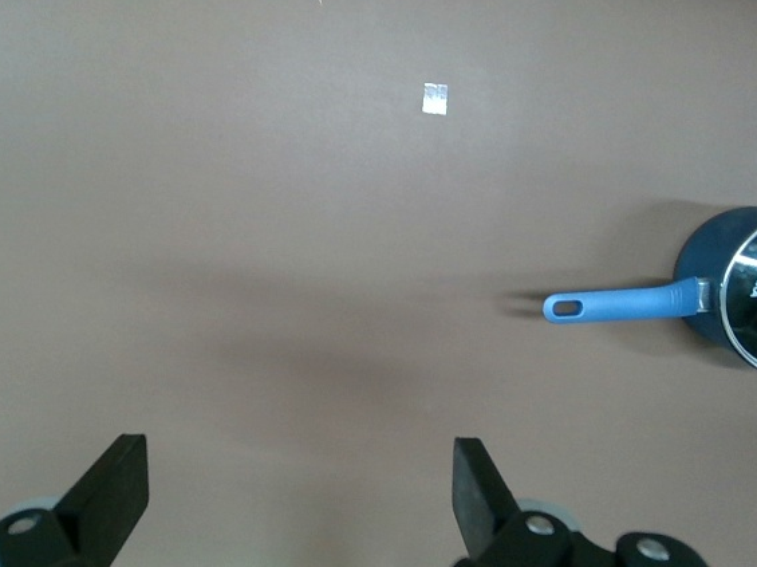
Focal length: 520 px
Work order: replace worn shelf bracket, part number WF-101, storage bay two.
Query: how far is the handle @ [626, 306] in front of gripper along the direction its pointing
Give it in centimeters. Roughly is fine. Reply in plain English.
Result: Approx. 32 centimeters.
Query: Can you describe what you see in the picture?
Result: Two black gripper jaws are open over a plain beige-grey surface, with a blue-handled dark pot with a glass lid partly in view on the right and a small shiny square near the top.
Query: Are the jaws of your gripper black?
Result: Yes, the jaws are black.
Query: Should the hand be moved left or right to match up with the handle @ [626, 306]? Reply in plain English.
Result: Pretty sure it's right.
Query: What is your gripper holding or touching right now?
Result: My gripper isn't holding anything; its jaws are open and empty.
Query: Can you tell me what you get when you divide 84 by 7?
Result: 84 divided by 7 is 12.
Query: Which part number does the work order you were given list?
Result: WF-101
